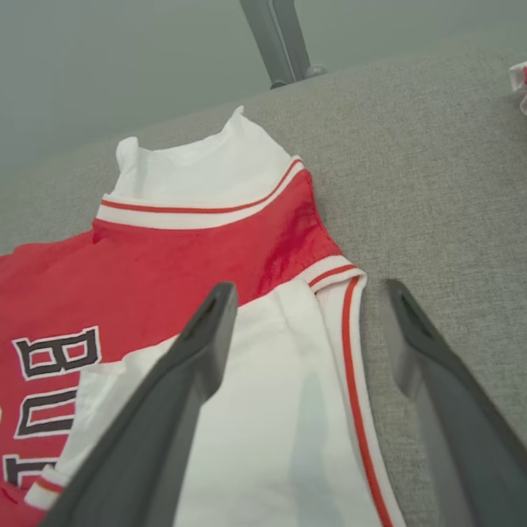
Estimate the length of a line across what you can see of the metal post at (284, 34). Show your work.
True size: about 7.5 cm
Endpoints: (257, 45), (301, 29)
Size in pixels = sqrt((301 - 257)^2 + (45 - 29)^2) = 47 px
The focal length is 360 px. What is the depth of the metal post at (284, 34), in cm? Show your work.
Depth = focal length * true size / size in pixels = 360 * 7.5 / 47 = 57.4 cm
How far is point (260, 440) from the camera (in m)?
0.145
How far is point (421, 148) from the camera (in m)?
0.226
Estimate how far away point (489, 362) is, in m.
0.146
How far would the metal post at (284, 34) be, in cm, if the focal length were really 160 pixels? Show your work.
Depth = focal length * true size / size in pixels = 160 * 7.5 / 47 = 25.5 cm
